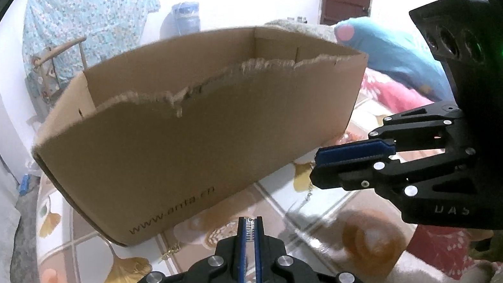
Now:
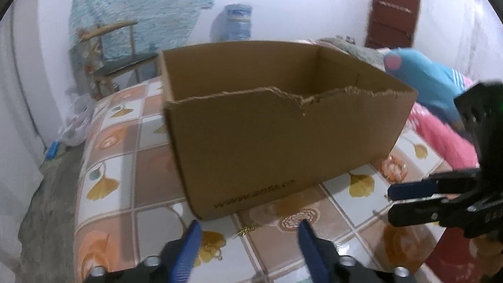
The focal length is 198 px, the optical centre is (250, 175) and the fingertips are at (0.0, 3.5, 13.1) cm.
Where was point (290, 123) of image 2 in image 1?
[167, 128]
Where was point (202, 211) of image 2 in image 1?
[121, 238]
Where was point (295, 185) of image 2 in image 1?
[219, 192]
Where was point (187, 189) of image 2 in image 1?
[92, 221]
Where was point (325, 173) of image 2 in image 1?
[256, 170]
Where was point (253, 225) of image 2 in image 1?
[177, 246]
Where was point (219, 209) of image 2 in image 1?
[137, 233]
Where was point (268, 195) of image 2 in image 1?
[189, 208]
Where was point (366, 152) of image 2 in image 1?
[311, 134]
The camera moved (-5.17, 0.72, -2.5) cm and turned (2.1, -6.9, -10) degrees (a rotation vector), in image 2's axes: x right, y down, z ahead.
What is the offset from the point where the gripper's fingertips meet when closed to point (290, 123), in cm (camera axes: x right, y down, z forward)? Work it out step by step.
In image 1: (167, 128)
Lens distortion: too large to triangulate
Depth ≈ 12.3 cm
Right of the camera ≈ 2.6 cm
Down from the camera ≈ -3.4 cm
From the fingertips = (right, down, depth) - fingertips = (2.6, -3.4, 12.3) - (0.0, 3.5, 13.1) = (2.6, -6.9, -0.8) cm
If I closed now, would that point be between the fingertips? no
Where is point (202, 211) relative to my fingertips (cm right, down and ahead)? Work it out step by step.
In image 1: (121, 238)
Lens distortion: too large to triangulate
Depth ≈ 15.7 cm
Right of the camera ≈ -3.9 cm
Down from the camera ≈ 3.0 cm
From the fingertips = (right, down, depth) - fingertips = (-3.9, 3.0, 15.7) - (0.0, 3.5, 13.1) = (-3.9, -0.5, 2.6) cm
If I closed now, would that point be between the fingertips? no
